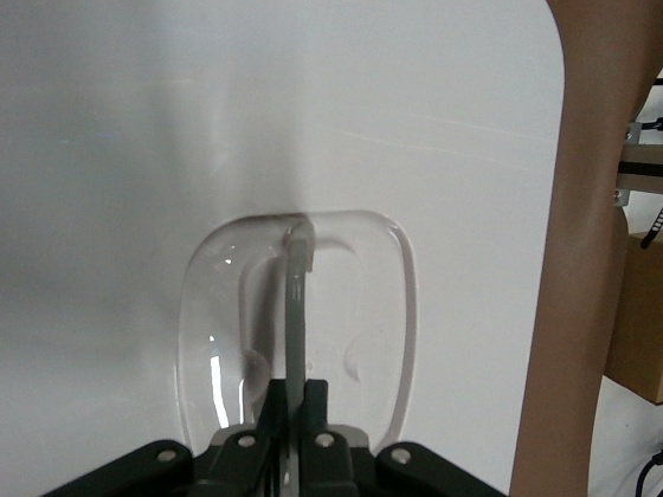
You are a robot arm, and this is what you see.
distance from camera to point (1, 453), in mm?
146 millimeters

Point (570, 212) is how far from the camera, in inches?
16.4 inches

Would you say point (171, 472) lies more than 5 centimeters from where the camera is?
Yep

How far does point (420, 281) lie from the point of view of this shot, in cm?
19.6 centimeters

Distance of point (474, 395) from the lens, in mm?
226 millimeters

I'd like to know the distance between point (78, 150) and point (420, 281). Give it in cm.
13.6 centimeters

